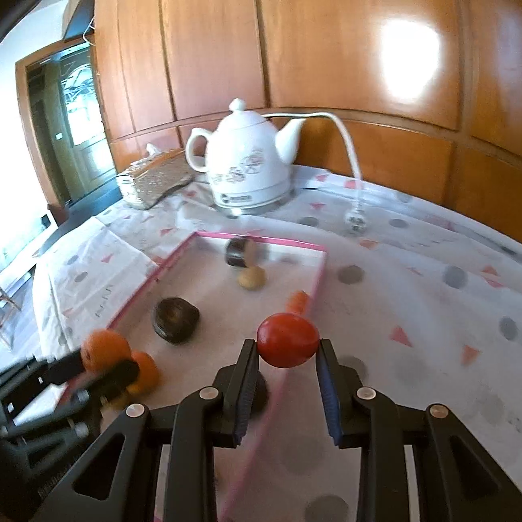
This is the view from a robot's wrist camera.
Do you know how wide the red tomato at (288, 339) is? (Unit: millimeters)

about 29 mm

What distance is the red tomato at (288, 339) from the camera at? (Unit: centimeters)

about 10.5 cm

